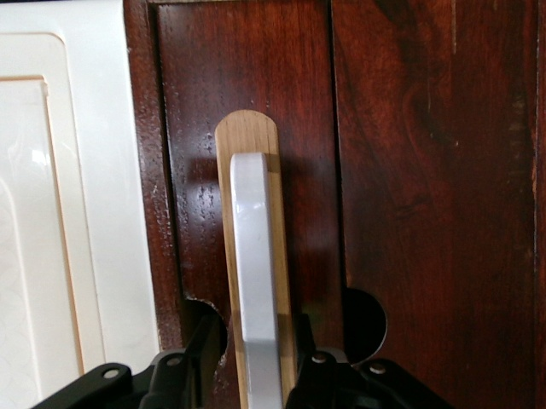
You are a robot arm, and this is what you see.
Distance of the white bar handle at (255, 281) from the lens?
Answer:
Its depth is about 13.2 cm.
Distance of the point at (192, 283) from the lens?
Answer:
Its depth is about 16.7 cm.
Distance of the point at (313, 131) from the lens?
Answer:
Its depth is about 15.8 cm.
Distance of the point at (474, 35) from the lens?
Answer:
Its depth is about 15.4 cm.
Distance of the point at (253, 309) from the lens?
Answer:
Its depth is about 13.4 cm.
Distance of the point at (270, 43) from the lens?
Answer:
Its depth is about 15.3 cm.
